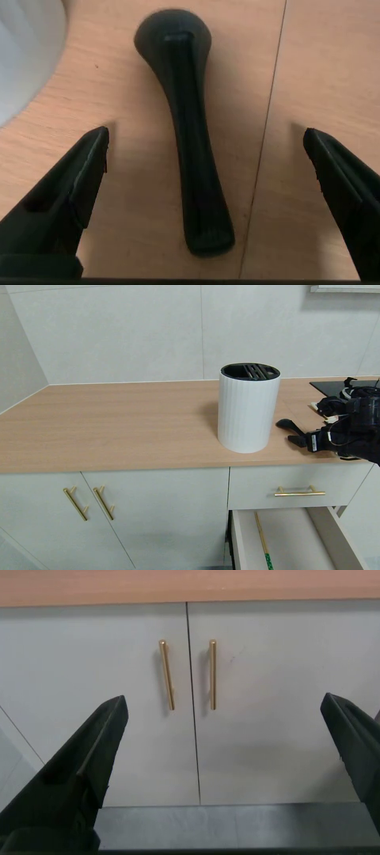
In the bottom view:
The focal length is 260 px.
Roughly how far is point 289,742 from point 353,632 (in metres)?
0.293

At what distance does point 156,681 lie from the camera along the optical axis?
49.2 centimetres

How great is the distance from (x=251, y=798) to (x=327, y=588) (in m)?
0.645

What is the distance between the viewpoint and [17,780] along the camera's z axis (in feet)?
2.079

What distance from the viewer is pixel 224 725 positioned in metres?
0.582

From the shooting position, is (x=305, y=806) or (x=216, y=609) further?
(x=305, y=806)

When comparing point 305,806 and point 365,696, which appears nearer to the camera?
point 365,696

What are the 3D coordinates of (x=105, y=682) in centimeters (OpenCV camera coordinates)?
(-15.4, -5.6, 49.2)

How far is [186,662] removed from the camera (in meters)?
0.463

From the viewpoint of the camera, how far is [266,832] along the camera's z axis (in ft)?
2.922

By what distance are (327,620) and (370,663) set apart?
0.139 meters

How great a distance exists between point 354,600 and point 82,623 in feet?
1.355

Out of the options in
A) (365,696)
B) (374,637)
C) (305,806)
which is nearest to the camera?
(374,637)

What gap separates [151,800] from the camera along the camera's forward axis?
81.9cm

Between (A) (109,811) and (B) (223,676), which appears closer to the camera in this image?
(B) (223,676)

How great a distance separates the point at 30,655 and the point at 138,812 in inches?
27.39

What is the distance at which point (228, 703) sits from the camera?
0.534m

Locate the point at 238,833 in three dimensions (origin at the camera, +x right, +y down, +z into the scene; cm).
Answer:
(16.8, 42.3, 89.7)

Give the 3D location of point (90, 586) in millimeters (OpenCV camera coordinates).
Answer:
(-134, -171, 364)

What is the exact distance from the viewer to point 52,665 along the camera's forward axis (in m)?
0.466

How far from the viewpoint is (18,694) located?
51.1 cm

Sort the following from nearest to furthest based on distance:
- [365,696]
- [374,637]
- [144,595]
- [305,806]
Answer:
[144,595]
[374,637]
[365,696]
[305,806]

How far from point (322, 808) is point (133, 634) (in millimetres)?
899
